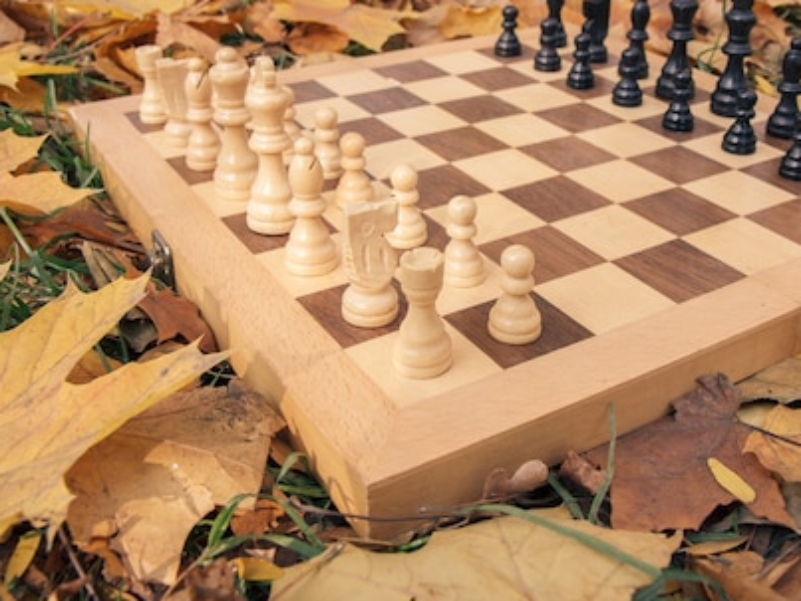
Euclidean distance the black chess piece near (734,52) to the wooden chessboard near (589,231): 174 millimetres
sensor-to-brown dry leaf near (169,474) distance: 558 millimetres
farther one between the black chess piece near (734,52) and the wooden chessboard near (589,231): the black chess piece
